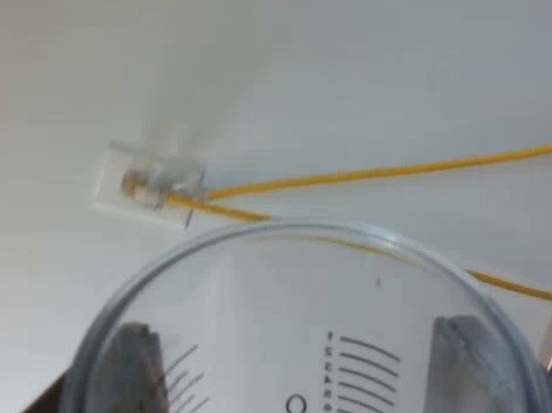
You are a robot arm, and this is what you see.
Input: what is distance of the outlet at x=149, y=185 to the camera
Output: The depth is 870 millimetres.
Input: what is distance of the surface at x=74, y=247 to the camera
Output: The depth is 885 millimetres.
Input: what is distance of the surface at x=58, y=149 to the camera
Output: The depth is 865 millimetres.
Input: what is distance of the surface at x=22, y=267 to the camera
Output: The depth is 879 millimetres.
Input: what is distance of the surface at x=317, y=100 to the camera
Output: The depth is 884 millimetres.
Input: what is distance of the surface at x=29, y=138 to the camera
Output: The depth is 859 millimetres.
